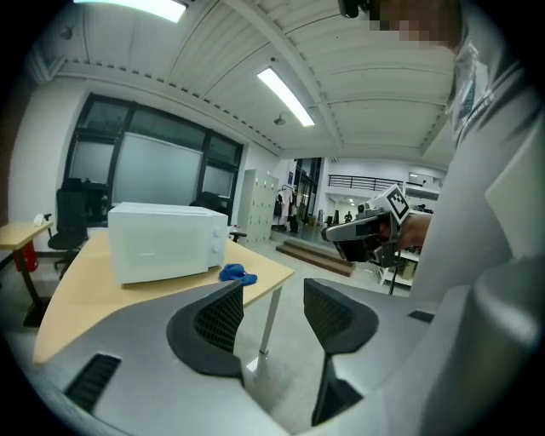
Distance of the point at (x=375, y=114) from the lens? Report lengths in inches.
The camera is 60.3 in from the point at (x=375, y=114).

Is the microwave at (x=166, y=240) more distant from the camera than 30 in? Yes or no?
no

How far do you reckon the point at (x=245, y=205) is from the microwave at (x=166, y=240)? Report lengths in inches.
My estimate is 111.0 in.

How far do you reckon the point at (x=375, y=114) is from the point at (x=217, y=241)? Report lengths in inches.
Just about 115.5 in.

Give me the direct distance from the point at (x=322, y=247) to the point at (x=288, y=150). Report lengths in inches.
Best guess: 125.7 in.

